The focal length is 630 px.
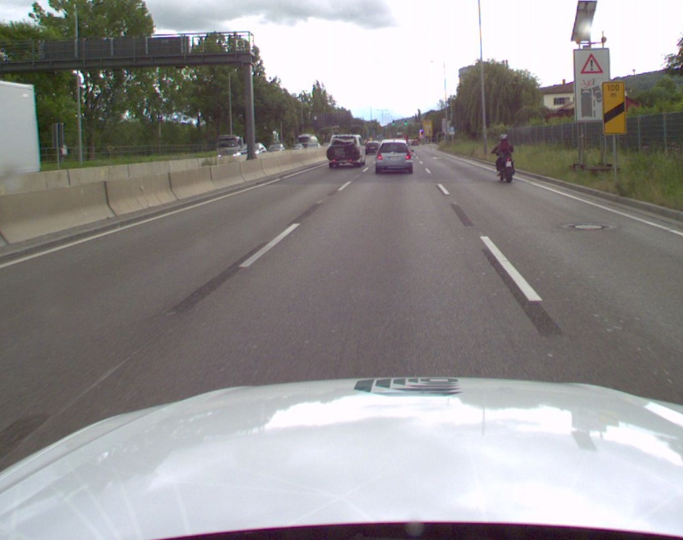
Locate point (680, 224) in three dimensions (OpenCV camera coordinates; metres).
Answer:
(5.92, -0.77, 10.67)

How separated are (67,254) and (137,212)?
4.74 m

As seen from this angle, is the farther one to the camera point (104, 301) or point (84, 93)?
point (84, 93)

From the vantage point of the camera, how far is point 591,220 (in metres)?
11.5

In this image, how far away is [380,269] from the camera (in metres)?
7.64

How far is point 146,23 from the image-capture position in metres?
61.4

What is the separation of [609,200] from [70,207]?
38.3 ft

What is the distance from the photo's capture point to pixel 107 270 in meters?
8.24

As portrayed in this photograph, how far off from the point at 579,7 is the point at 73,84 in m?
52.5

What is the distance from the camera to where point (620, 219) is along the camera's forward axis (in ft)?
37.9

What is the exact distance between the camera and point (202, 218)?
13236mm

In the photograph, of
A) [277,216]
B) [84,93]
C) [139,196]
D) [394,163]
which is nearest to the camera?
[277,216]

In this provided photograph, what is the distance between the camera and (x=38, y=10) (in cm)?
5895

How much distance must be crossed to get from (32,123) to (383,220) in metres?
10.4

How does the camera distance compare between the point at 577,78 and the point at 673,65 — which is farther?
the point at 673,65

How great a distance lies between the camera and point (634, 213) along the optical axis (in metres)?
12.4

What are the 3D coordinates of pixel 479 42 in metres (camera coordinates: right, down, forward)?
(9.48, -15.24, 40.65)

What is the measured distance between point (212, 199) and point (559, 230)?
34.3 feet

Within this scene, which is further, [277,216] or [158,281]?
[277,216]

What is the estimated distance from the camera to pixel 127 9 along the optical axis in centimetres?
6103

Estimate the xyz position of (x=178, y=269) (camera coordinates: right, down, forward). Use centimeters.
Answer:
(-193, -6, 799)

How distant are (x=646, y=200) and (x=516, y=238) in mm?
5472

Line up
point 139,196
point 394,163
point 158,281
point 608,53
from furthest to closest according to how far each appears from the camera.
point 394,163
point 608,53
point 139,196
point 158,281
